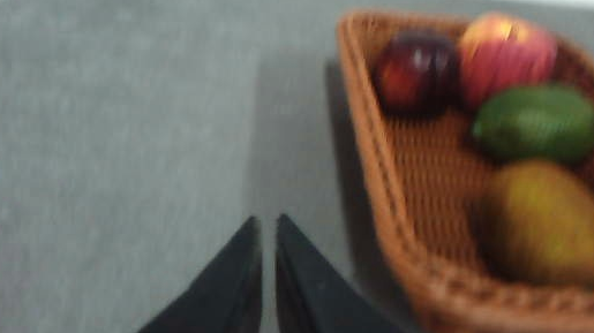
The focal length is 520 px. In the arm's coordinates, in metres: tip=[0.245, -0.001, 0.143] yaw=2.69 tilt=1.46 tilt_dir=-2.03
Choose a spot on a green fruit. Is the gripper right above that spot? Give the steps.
Green fruit: at (536, 123)
Going straight down, the gripper lands: below the picture
Offset right in the picture ≈ 0.170 m
Offset up in the picture ≈ 0.188 m
Picture right, in the arm's axes = (cos(yaw), sin(yaw)) = (cos(2.69), sin(2.69)) = (-0.900, 0.436)
Picture up, in the arm's axes = (-sin(yaw), cos(yaw)) = (-0.436, -0.900)
Move = offset right · picture right + offset up · picture up = 0.170 · (-0.900, 0.436) + 0.188 · (-0.436, -0.900) = (-0.235, -0.095) m
Target = tip + move = (0.245, -0.001) + (-0.235, -0.095) = (0.010, -0.096) m
Length of the move = √((-0.235)² + (-0.095)²) = 0.253 m
Lined up (within 0.02 m)? 0.253 ≥ 0.02, so no
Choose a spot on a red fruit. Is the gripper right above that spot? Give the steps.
Red fruit: at (505, 58)
Going straight down, the gripper lands: below the picture
Offset right in the picture ≈ 0.168 m
Offset up in the picture ≈ 0.244 m
Picture right, in the arm's axes = (cos(yaw), sin(yaw)) = (cos(2.69), sin(2.69)) = (-0.900, 0.436)
Picture up, in the arm's axes = (-sin(yaw), cos(yaw)) = (-0.436, -0.900)
Move = offset right · picture right + offset up · picture up = 0.168 · (-0.900, 0.436) + 0.244 · (-0.436, -0.900) = (-0.258, -0.146) m
Target = tip + move = (0.245, -0.001) + (-0.258, -0.146) = (-0.013, -0.147) m
Length of the move = √((-0.258)² + (-0.146)²) = 0.296 m
Lined up (within 0.02 m)? 0.296 ≥ 0.02, so no
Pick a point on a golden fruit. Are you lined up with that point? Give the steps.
Golden fruit: at (546, 222)
Going straight down, the gripper lands: below the picture
Offset right in the picture ≈ 0.134 m
Offset up in the picture ≈ 0.096 m
Picture right, in the arm's axes = (cos(yaw), sin(yaw)) = (cos(2.69), sin(2.69)) = (-0.900, 0.436)
Picture up, in the arm's axes = (-sin(yaw), cos(yaw)) = (-0.436, -0.900)
Move = offset right · picture right + offset up · picture up = 0.134 · (-0.900, 0.436) + 0.096 · (-0.436, -0.900) = (-0.162, -0.028) m
Target = tip + move = (0.245, -0.001) + (-0.162, -0.028) = (0.083, -0.029) m
Length of the move = √((-0.162)² + (-0.028)²) = 0.164 m
Lined up (within 0.02 m)? 0.164 ≥ 0.02, so no
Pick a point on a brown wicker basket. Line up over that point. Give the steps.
Brown wicker basket: at (415, 207)
Going straight down, the gripper lands: below the picture
Offset right in the picture ≈ 0.094 m
Offset up in the picture ≈ 0.150 m
Picture right, in the arm's axes = (cos(yaw), sin(yaw)) = (cos(2.69), sin(2.69)) = (-0.900, 0.436)
Picture up, in the arm's axes = (-sin(yaw), cos(yaw)) = (-0.436, -0.900)
Move = offset right · picture right + offset up · picture up = 0.094 · (-0.900, 0.436) + 0.150 · (-0.436, -0.900) = (-0.150, -0.094) m
Target = tip + move = (0.245, -0.001) + (-0.150, -0.094) = (0.095, -0.095) m
Length of the move = √((-0.150)² + (-0.094)²) = 0.177 m
Already lined up (within 0.02 m)? 0.177 ≥ 0.02, so no
